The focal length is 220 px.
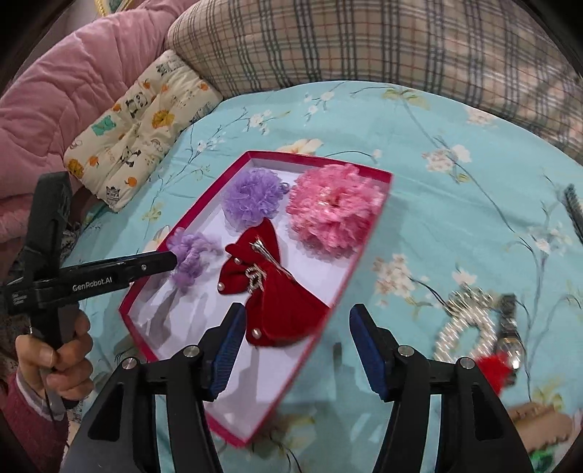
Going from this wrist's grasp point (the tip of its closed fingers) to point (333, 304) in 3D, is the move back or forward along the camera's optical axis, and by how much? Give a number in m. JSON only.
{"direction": "forward", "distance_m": 0.030}

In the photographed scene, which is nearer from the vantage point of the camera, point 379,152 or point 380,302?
point 380,302

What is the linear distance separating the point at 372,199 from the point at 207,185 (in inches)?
10.38

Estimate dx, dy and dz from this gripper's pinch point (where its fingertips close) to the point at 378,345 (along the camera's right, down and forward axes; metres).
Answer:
(0.032, 0.002, -0.049)

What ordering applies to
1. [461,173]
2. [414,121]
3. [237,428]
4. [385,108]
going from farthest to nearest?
[385,108], [414,121], [461,173], [237,428]

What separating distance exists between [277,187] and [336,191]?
0.271ft

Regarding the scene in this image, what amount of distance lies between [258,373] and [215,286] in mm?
102

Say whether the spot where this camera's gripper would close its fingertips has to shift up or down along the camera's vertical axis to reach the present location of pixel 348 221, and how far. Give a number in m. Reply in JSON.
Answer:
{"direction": "up", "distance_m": 0.060}

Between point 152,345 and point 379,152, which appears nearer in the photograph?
point 152,345

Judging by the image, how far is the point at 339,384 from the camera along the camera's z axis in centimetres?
14.7

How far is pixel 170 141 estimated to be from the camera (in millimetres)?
469

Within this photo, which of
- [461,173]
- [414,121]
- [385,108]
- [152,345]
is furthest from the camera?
[385,108]

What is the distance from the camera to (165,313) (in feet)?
0.70

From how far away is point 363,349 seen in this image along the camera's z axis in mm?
93

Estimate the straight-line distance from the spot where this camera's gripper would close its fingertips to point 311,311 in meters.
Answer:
0.04

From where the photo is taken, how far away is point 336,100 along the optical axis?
1.037 ft

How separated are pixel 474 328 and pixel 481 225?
116mm

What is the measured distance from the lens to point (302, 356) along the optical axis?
0.14m

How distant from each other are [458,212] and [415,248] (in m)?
0.08

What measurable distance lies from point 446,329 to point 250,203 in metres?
0.23

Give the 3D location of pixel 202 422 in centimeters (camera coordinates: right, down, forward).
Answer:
(-2.7, 4.9, 4.6)

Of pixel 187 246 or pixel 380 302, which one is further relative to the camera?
pixel 187 246

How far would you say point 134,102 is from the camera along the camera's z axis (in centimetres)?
36.5

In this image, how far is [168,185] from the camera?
0.37m

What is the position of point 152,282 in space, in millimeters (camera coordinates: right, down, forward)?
(-178, 40, 234)

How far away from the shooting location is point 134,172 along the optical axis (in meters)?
0.41

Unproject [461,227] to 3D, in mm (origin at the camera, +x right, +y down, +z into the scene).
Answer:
(178, -23, 193)
